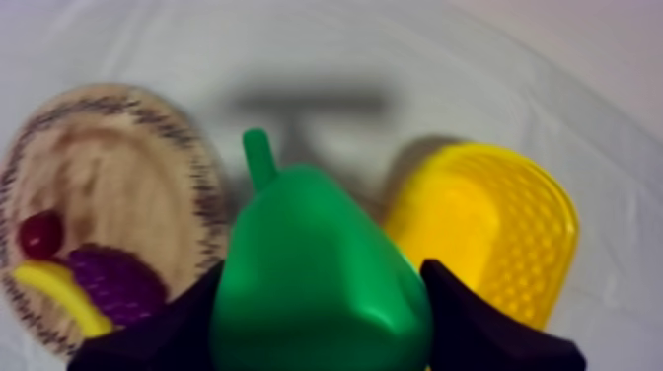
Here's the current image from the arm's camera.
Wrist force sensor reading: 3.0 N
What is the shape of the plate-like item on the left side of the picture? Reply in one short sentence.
It is round.
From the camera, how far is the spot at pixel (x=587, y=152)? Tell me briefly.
Somewhere near 42.6cm.
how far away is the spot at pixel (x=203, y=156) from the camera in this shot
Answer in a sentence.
I'd estimate 33.9cm.
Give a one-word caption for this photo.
Gripping
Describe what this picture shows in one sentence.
A gripper holds a green toy pear above a white surface, with a patterned plate of toy fruit on the left and a yellow container on the right.
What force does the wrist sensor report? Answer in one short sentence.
The wrist sensor reports 3.0 N.
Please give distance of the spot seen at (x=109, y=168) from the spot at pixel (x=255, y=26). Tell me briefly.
Around 20.7cm.
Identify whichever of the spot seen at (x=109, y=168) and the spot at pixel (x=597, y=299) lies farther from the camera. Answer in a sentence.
The spot at pixel (x=597, y=299) is further away.
